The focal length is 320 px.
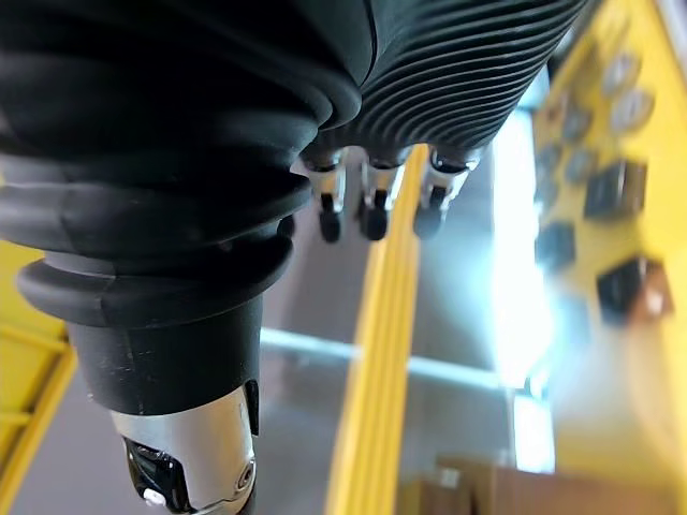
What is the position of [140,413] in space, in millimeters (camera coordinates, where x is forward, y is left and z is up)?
(73, 43, -32)

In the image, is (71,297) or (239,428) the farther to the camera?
(239,428)

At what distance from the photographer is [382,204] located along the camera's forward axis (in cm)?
17.1

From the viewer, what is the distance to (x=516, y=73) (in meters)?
0.073

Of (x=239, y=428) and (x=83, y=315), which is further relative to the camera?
(x=239, y=428)

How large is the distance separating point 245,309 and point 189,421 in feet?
0.098

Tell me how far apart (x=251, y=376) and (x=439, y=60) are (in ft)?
0.277

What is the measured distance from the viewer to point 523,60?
6.9cm

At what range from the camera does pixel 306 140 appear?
65 mm

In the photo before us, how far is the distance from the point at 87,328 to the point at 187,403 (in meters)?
0.027

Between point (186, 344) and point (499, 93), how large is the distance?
0.092 metres

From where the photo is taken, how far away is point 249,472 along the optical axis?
9.9 cm

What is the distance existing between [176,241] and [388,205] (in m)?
0.134

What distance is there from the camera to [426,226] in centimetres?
17.0

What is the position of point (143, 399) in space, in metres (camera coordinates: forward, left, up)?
(0.071, 0.041, -0.028)

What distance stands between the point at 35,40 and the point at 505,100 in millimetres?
91

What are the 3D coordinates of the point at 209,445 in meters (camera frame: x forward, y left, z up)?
(0.084, 0.032, -0.044)

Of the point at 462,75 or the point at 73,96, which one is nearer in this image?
the point at 73,96

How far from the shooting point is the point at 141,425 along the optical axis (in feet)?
0.246

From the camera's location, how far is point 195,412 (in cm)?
7.7

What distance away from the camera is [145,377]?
0.224ft
